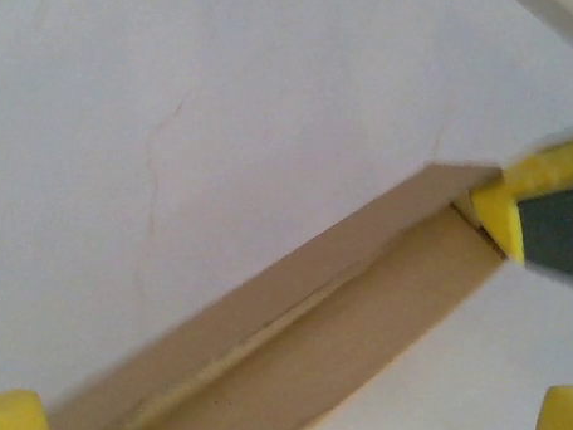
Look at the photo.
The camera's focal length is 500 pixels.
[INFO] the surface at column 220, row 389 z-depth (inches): 8.4
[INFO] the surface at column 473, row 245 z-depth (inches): 10.2
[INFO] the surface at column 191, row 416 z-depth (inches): 8.1
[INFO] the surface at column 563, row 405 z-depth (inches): 3.4
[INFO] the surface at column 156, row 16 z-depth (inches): 20.3
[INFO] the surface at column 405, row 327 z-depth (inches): 9.4
